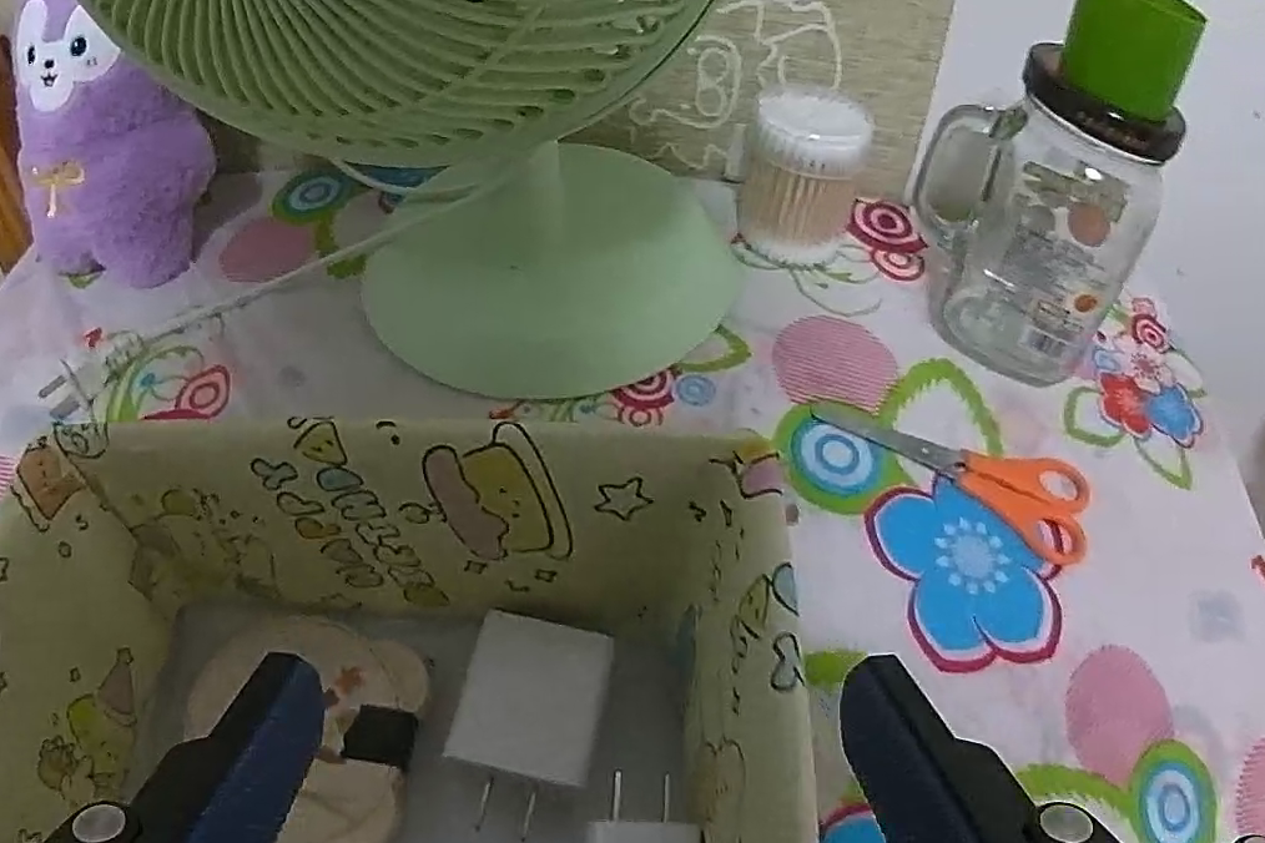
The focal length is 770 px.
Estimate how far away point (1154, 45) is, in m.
0.19
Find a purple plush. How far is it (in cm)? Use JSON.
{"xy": [99, 156], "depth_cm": 31.2}
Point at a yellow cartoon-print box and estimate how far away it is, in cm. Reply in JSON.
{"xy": [411, 505], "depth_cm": 19.2}
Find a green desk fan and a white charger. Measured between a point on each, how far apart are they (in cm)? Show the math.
Green desk fan: at (548, 281), depth ≈ 32.6 cm
White charger: at (529, 705), depth ≈ 20.2 cm
Difference across the image ≈ 14.4 cm
Depth difference = 32.6 − 20.2 = 12.4 cm
Distance = √(difference across the image² + depth difference²) = √(14.4² + 12.4²) = 19.0 cm
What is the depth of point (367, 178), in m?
0.38
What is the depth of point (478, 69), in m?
0.17
